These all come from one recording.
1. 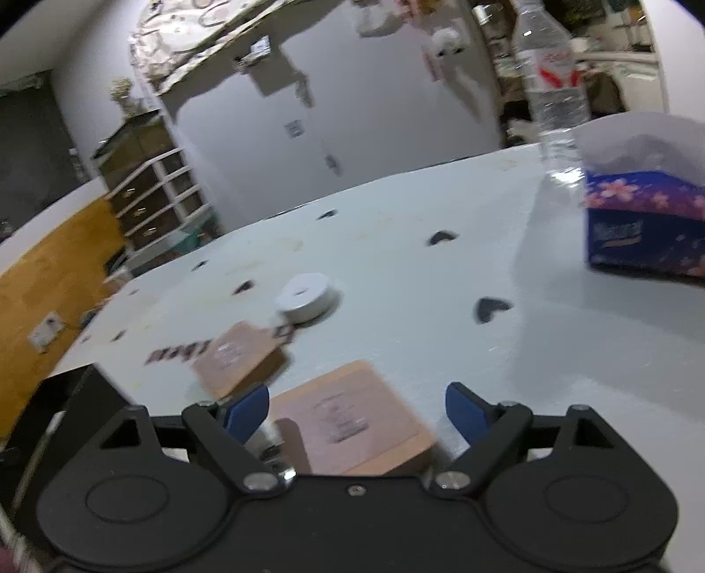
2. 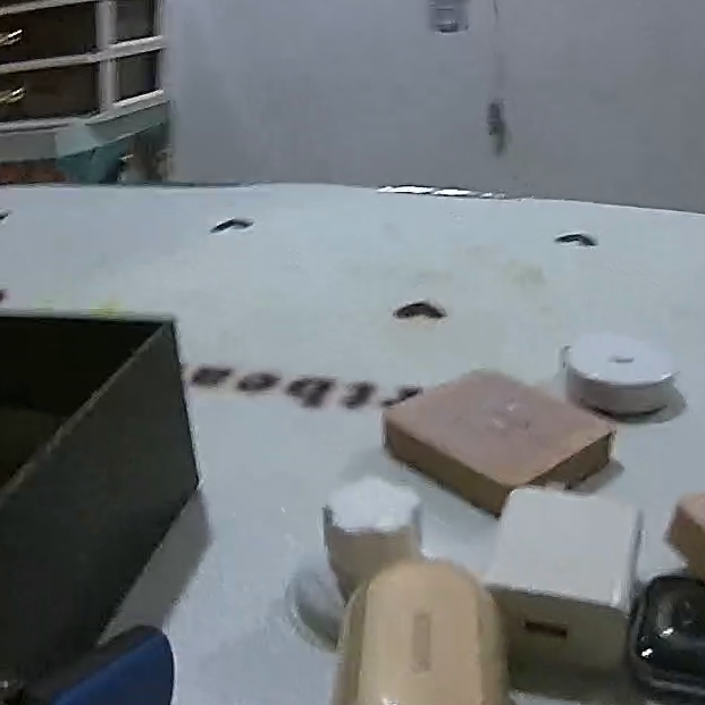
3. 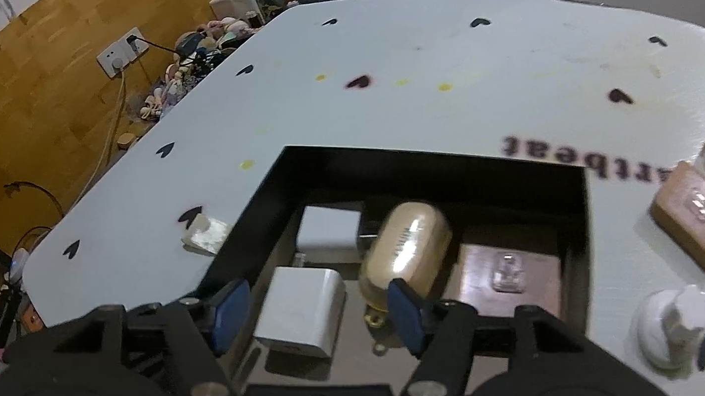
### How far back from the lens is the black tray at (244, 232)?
22.4 cm

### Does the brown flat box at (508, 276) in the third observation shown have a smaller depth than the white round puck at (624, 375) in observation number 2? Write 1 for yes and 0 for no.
1

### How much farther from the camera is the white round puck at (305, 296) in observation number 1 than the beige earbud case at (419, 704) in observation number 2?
8.8 cm

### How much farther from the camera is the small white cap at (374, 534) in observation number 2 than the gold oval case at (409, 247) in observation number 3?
3.5 cm

